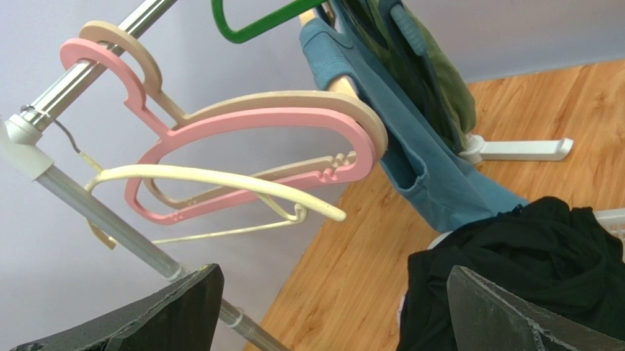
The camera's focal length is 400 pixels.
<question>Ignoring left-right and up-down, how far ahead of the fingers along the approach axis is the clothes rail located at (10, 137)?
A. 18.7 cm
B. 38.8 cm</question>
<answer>A. 18.7 cm</answer>
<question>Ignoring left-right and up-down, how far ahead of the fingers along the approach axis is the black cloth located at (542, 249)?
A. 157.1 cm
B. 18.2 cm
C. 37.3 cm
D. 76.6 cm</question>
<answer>B. 18.2 cm</answer>
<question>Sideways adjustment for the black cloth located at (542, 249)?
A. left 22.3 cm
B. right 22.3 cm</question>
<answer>B. right 22.3 cm</answer>
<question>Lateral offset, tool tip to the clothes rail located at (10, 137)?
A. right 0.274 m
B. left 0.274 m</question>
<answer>B. left 0.274 m</answer>
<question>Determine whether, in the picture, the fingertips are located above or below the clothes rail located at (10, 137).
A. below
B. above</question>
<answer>A. below</answer>
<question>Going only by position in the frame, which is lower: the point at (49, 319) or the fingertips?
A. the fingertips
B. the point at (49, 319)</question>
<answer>B. the point at (49, 319)</answer>
